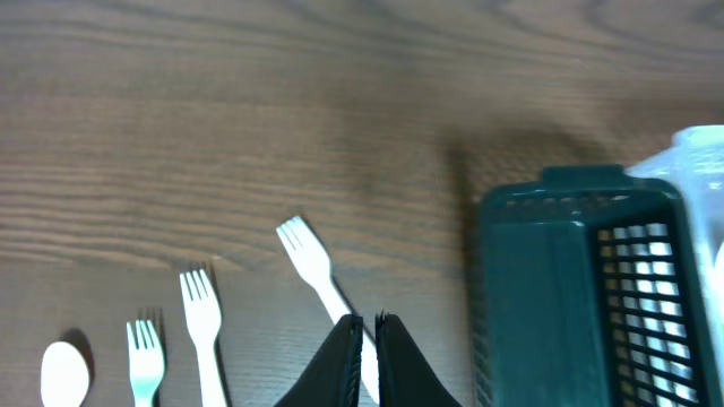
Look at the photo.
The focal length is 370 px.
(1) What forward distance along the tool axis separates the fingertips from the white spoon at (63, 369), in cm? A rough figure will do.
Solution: 12
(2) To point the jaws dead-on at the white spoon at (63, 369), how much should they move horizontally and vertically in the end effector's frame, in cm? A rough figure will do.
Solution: left by 23, then down by 16
